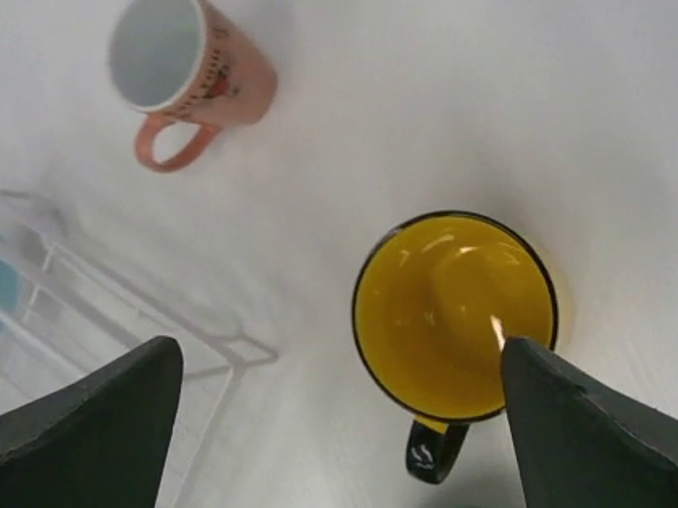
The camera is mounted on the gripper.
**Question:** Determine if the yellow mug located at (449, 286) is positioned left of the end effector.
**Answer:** No.

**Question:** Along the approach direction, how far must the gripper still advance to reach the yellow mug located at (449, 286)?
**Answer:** Roughly 5.0 inches.

